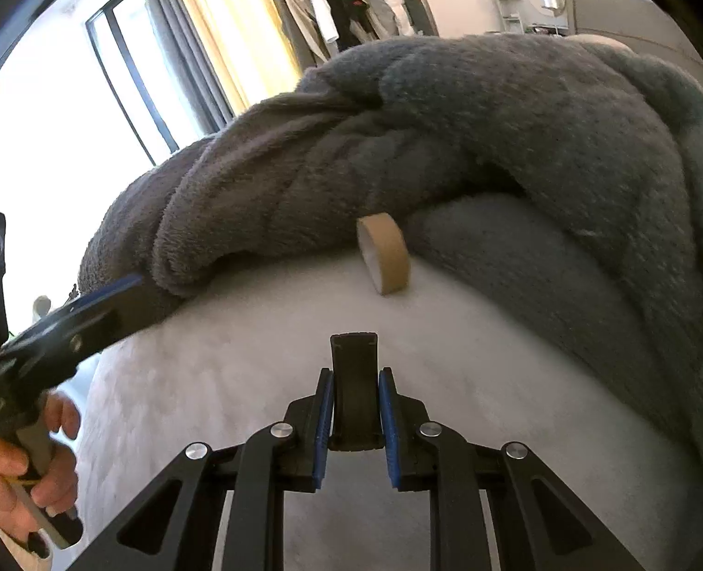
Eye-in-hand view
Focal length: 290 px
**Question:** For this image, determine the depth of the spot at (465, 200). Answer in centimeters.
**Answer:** 17.5 centimeters.

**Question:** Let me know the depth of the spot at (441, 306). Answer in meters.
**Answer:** 0.184 meters.

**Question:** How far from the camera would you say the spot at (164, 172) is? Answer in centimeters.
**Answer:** 22.6 centimeters.

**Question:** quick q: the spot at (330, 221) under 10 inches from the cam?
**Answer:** Yes.

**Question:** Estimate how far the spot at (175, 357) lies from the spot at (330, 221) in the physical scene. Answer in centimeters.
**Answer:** 19.0 centimeters.

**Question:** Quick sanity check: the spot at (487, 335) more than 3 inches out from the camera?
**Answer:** Yes.

